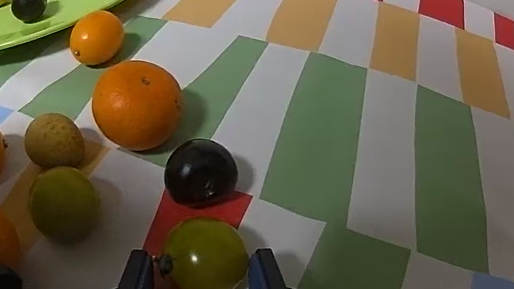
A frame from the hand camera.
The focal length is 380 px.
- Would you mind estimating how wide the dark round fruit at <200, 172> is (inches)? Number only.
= 1.1
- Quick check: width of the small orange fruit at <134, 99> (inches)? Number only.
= 1.6
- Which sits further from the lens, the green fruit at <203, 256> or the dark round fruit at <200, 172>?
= dark round fruit
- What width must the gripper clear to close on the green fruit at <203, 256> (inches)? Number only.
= 1.1
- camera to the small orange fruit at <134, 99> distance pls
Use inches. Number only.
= 6.0
